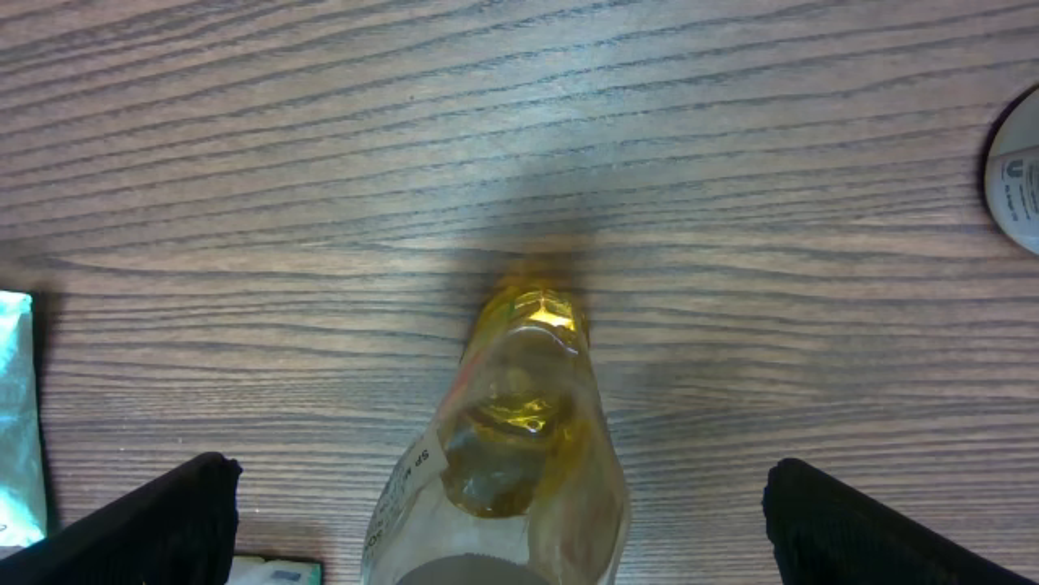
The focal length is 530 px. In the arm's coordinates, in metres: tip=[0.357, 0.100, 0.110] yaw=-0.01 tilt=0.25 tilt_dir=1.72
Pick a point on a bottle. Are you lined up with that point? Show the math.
Bottle: at (504, 509)
Where the gripper would land: (513, 483)
Offset right in the picture ~ 0.000 m
Offset up in the picture ~ 0.006 m, ignoring height (the point only appears below the landing spot because of the viewpoint)
Picture right, in the arm's axes = (cos(yaw), sin(yaw)) = (cos(-0.01), sin(-0.01)) = (1.000, -0.010)
Picture up, in the arm's axes = (-sin(yaw), cos(yaw)) = (0.010, 1.000)
Move = offset right * picture right + offset up * picture up = 0.000 * (1.000, -0.010) + 0.006 * (0.010, 1.000) = (0.000, 0.006) m
Target = tip + move = (0.357, 0.100) + (0.000, 0.006) = (0.357, 0.106) m
Length of the move = sqrt(0.000**2 + 0.006**2) = 0.006 m
Lined up (within 0.02 m)? 0.006 < 0.02, so yes
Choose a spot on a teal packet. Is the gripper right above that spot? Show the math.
Teal packet: at (26, 509)
Where the gripper would land: (513, 483)
Offset right in the picture ~ -0.214 m
Offset up in the picture ~ -0.085 m
Picture right, in the arm's axes = (cos(yaw), sin(yaw)) = (cos(-0.01), sin(-0.01)) = (1.000, -0.010)
Picture up, in the arm's axes = (-sin(yaw), cos(yaw)) = (0.010, 1.000)
Move = offset right * picture right + offset up * picture up = -0.214 * (1.000, -0.010) + (-0.085) * (0.010, 1.000) = (-0.215, -0.083) m
Target = tip + move = (0.357, 0.100) + (-0.215, -0.083) = (0.142, 0.017) m
Length of the move = sqrt((-0.215)**2 + (-0.083)**2) = 0.230 m
Lined up (within 0.02 m)? 0.230 >= 0.02, so no
